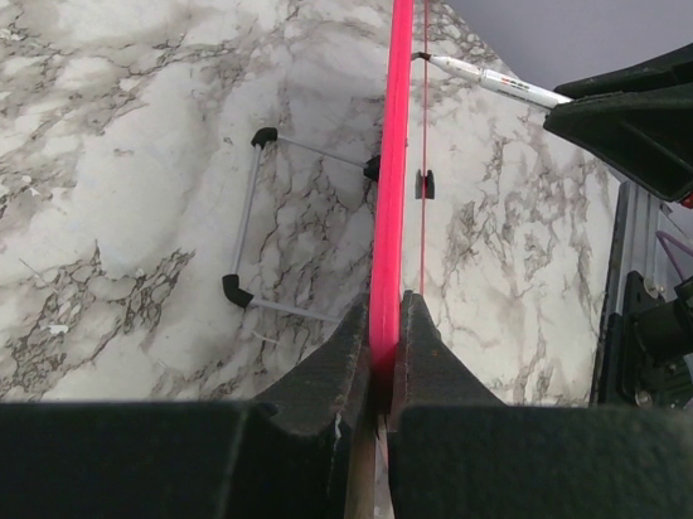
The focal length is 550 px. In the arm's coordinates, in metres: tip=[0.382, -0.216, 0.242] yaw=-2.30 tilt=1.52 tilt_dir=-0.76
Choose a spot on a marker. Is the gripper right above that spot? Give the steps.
Marker: pixel (503, 85)
Where the gripper would land: (172, 470)
Offset right in the image ≈ 0.070 m
Offset up in the image ≈ 0.157 m
Image right, in the arm's axes = (cos(yaw), sin(yaw)) = (cos(-2.30), sin(-2.30)) = (-0.666, -0.746)
Image up, in the arm's axes = (-sin(yaw), cos(yaw)) = (0.746, -0.666)
Move = offset right × image right + offset up × image up = 0.070 × (-0.666, -0.746) + 0.157 × (0.746, -0.666) = (0.071, -0.157) m
Target = tip + move = (0.382, -0.216) + (0.071, -0.157) = (0.453, -0.373) m
Length of the move = √(0.071² + (-0.157)²) = 0.172 m
Lined up (within 0.02 m)? 0.172 ≥ 0.02, so no
